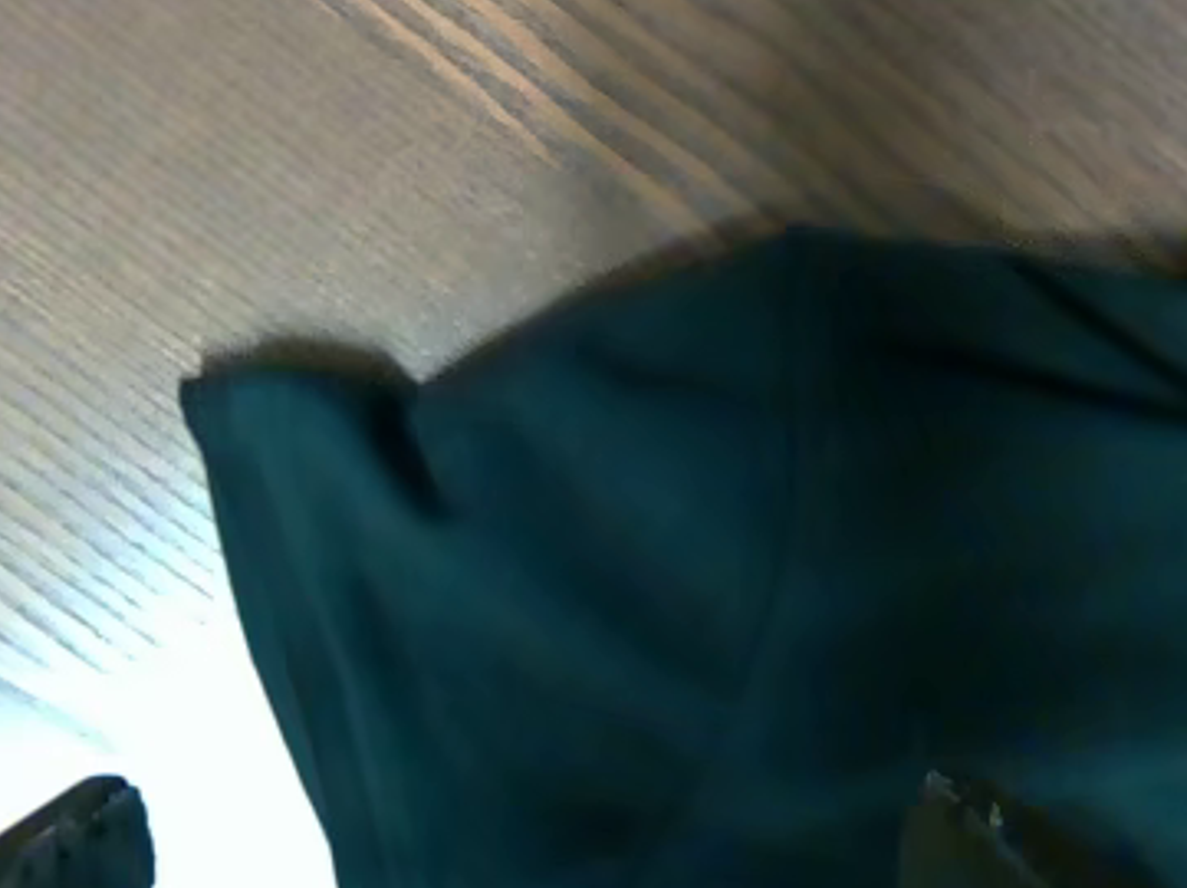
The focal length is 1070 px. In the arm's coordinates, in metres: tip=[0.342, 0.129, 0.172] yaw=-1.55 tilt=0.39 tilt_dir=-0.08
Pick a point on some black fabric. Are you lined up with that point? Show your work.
Black fabric: at (869, 511)
Spot straight below the gripper: (497, 536)
Error right in the image ≈ 0.096 m
Error up in the image ≈ 0.007 m
Image right, in the arm's axes = (cos(yaw), sin(yaw)) = (cos(-1.55), sin(-1.55)) = (0.021, -1.000)
Image up, in the arm's axes = (-sin(yaw), cos(yaw)) = (1.000, 0.021)
Move = error right × image right + error up × image up = 0.096 × (0.021, -1.000) + 0.007 × (1.000, 0.021) = (0.009, -0.096) m
Target = tip + move = (0.342, 0.129) + (0.009, -0.096) = (0.351, 0.033) m
Length of the move = √(0.009² + (-0.096)²) = 0.096 m
Lined up (within 0.02 m)? 0.096 ≥ 0.02, so no
